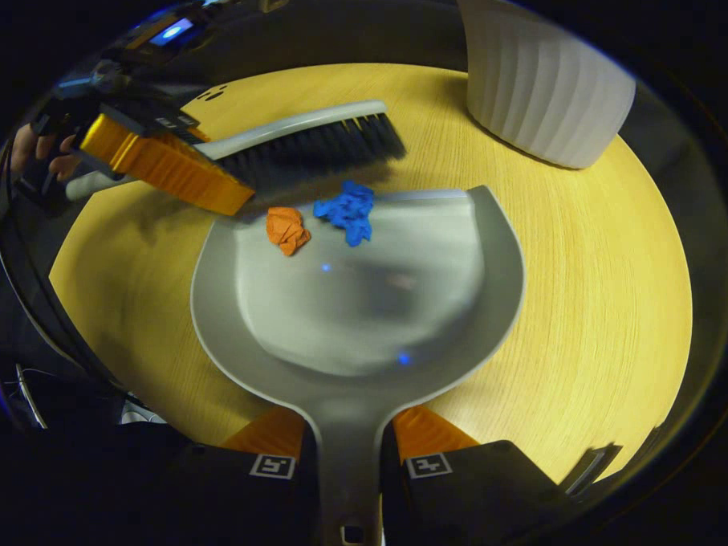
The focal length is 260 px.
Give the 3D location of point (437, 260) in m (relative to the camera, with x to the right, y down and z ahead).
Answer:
(0.046, -0.009, 0.158)

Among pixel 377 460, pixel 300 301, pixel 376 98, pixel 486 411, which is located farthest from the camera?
pixel 376 98

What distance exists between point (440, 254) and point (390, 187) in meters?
0.073

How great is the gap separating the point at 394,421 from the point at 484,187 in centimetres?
16.8

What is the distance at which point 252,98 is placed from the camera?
0.313 metres

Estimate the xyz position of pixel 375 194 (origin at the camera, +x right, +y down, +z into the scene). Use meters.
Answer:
(0.009, -0.064, 0.177)

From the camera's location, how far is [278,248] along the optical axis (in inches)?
7.02

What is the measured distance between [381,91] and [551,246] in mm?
299

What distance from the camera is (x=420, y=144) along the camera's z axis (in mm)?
205

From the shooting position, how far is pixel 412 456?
0.228ft

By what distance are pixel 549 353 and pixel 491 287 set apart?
0.213 feet

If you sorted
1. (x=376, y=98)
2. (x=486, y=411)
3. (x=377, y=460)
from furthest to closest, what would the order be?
(x=376, y=98)
(x=486, y=411)
(x=377, y=460)

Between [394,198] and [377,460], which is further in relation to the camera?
[394,198]

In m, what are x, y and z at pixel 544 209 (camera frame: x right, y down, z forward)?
(0.145, -0.058, 0.162)

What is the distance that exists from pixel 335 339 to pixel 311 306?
2.9 centimetres

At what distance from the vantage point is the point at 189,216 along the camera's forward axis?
0.210 metres

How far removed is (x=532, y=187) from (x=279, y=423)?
0.255m

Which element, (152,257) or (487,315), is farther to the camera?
(152,257)

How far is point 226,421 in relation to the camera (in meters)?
0.133

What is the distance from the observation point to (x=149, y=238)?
0.680 feet

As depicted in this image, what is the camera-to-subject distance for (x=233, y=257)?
0.585ft

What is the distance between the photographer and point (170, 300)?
0.173 m

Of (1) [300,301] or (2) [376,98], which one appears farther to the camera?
(2) [376,98]
